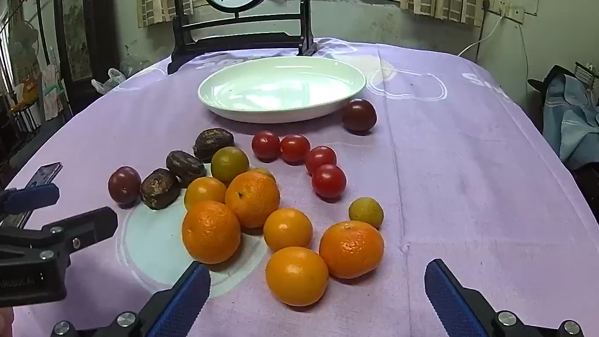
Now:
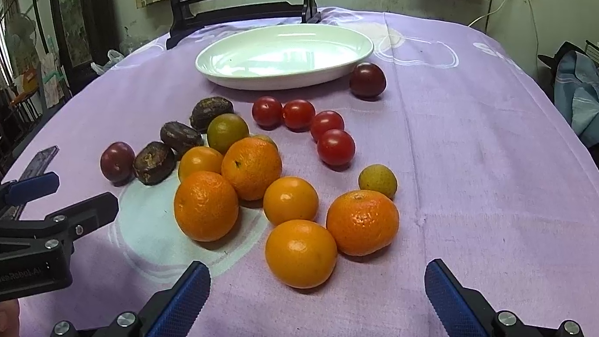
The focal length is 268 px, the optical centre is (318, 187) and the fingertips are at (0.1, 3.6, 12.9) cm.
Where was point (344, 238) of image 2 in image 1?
[335, 263]
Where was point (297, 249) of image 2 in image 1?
[294, 272]
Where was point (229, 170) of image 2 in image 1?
[233, 200]
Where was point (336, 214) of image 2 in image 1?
[327, 241]
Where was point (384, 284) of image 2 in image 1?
[370, 303]
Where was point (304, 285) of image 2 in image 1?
[299, 303]
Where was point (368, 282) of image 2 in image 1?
[356, 301]
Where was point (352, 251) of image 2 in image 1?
[342, 274]
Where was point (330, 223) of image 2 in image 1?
[322, 250]
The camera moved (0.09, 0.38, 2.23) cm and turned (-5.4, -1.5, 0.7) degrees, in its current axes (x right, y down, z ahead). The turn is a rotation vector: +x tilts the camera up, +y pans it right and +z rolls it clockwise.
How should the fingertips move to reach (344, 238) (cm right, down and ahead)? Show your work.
In image 1: (335, 263)
Lens distortion: small
Without the rotation = (335, 263) rotated by (5.4, 1.5, -0.7) degrees = (342, 236)
Disparity in x = 342 − 344 = -2 px, too small to triangulate
Depth ≈ 14.6 cm
Right of the camera = (x − centre x) × depth ÷ focal length = (344 − 318) × 14.6 ÷ 268 = 1.4 cm
Down from the camera = (y − centre y) × depth ÷ focal length = (238 − 187) × 14.6 ÷ 268 = 2.8 cm
From the fingertips = (right, down, depth) − fingertips = (1.4, 2.8, 14.6) − (0.1, 3.6, 12.9) = (1.3, -0.8, 1.7) cm
Between the fingers? no
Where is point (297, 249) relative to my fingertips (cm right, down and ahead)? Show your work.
In image 1: (294, 272)
Lens distortion: small
Without the rotation = (294, 272) rotated by (5.4, 1.5, -0.7) degrees = (302, 245)
Disparity in x = 302 − 297 = 5 px, too small to triangulate
Depth ≈ 13.2 cm
Right of the camera = (x − centre x) × depth ÷ focal length = (297 − 318) × 13.2 ÷ 268 = -1.0 cm
Down from the camera = (y − centre y) × depth ÷ focal length = (249 − 187) × 13.2 ÷ 268 = 3.1 cm
From the fingertips = (right, down, depth) − fingertips = (-1.0, 3.1, 13.2) − (0.1, 3.6, 12.9) = (-1.1, -0.5, 0.3) cm
Between the fingers? yes
